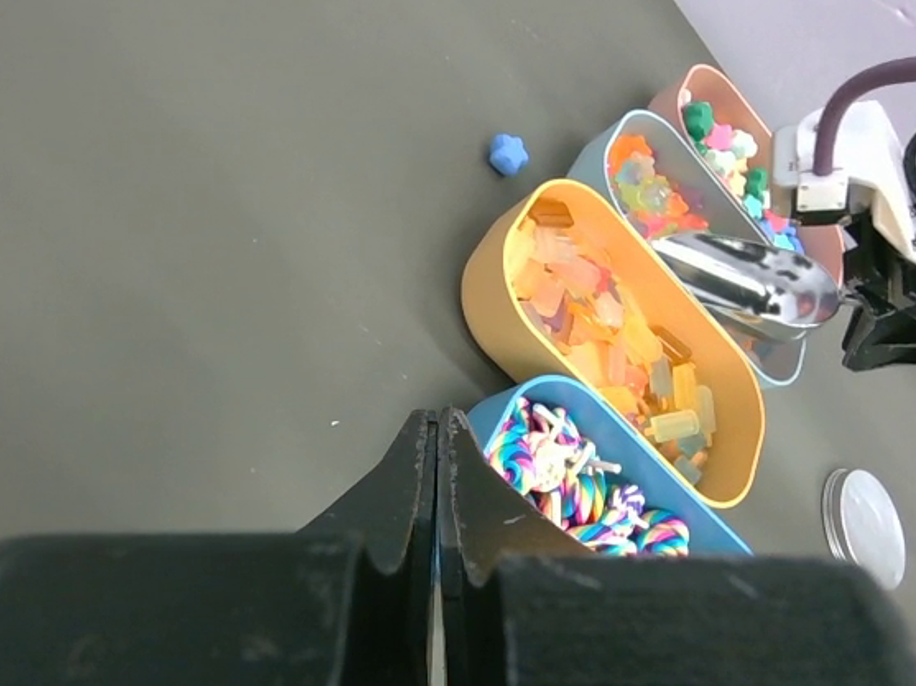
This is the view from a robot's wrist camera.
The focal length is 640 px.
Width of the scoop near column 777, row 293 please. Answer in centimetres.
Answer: Looks like 4.8 centimetres.
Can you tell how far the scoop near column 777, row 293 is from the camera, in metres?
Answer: The camera is 0.358 metres from the scoop near column 777, row 293.
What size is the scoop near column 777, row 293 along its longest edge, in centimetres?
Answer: It comes to about 9.1 centimetres.
